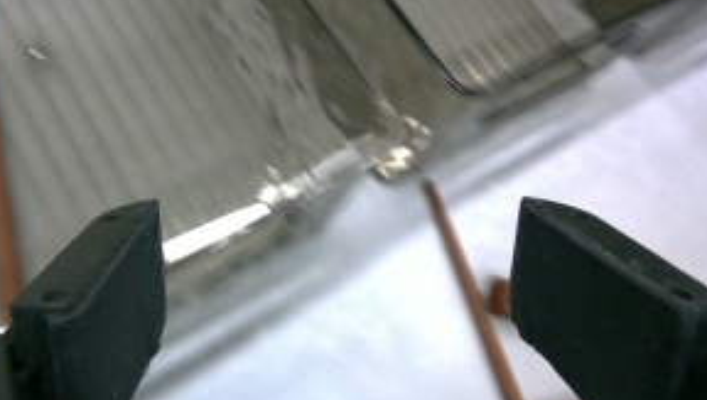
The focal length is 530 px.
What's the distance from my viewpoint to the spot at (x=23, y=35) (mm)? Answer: 219 mm
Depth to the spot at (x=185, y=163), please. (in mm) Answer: 219 mm
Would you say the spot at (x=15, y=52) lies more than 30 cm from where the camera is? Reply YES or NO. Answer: NO
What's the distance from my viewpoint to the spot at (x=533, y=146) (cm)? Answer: 27.8 cm
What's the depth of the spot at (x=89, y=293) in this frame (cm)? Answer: 6.5 cm
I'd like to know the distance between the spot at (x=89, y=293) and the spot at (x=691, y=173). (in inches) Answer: 12.5 in
